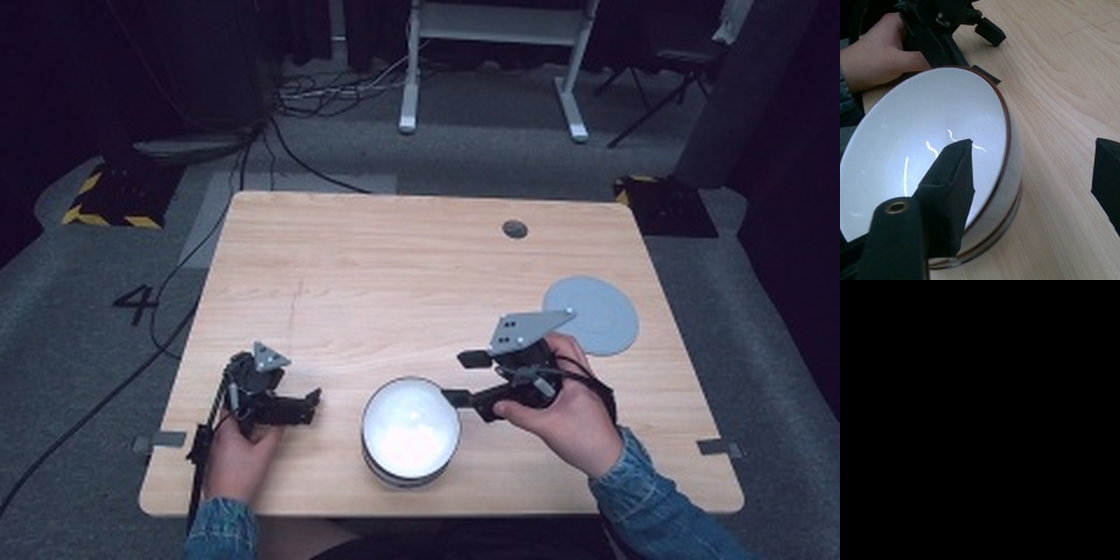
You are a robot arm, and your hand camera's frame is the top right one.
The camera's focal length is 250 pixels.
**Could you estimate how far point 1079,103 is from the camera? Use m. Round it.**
Maybe 0.29 meters.

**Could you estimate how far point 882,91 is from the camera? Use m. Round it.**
Maybe 0.35 meters.

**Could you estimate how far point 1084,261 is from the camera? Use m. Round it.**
Maybe 0.20 meters.

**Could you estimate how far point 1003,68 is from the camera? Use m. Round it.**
Maybe 0.34 meters.

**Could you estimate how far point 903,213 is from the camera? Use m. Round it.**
Maybe 0.07 meters.

